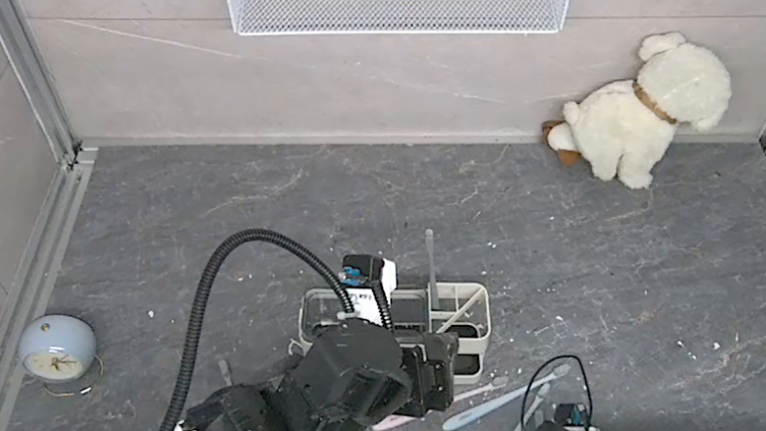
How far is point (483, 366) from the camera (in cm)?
96.0
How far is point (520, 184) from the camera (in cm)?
117.8
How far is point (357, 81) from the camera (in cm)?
117.8
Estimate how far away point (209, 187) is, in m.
1.178
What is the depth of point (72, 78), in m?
1.163
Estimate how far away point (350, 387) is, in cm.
55.2
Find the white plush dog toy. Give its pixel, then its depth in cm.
(624, 128), 111.3 cm
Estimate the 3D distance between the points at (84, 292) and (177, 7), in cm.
42.9
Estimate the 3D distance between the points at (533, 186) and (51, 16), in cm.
77.0
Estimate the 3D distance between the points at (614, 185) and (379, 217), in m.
0.373
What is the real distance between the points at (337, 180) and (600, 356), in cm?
48.2
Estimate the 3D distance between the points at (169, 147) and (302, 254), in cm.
68.9
